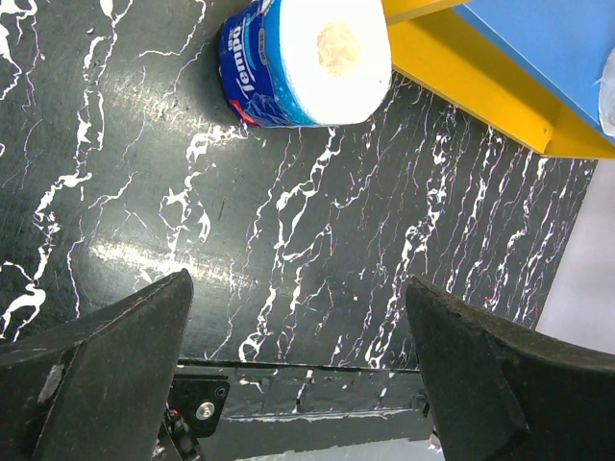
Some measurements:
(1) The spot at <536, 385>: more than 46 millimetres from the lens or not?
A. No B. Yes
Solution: B.
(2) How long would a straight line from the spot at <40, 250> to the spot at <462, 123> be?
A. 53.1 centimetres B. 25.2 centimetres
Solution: A.
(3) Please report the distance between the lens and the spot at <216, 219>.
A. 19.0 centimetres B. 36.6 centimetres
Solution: B.
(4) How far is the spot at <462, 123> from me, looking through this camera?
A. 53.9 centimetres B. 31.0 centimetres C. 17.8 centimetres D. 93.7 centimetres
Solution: A.
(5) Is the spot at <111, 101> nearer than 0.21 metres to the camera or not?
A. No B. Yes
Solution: A.
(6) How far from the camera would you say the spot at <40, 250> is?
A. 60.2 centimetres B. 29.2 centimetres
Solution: B.
